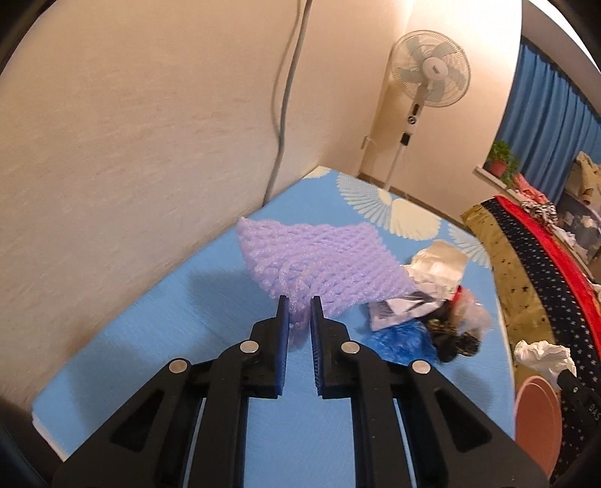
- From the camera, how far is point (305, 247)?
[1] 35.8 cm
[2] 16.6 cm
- [2]
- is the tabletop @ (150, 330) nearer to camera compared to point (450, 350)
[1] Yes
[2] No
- [1]
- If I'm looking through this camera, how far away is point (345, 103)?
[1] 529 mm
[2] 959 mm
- [1]
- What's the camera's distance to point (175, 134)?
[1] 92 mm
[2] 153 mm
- [2]
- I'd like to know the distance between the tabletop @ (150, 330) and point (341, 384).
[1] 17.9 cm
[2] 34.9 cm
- [1]
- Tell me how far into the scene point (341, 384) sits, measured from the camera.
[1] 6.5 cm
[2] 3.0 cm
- [1]
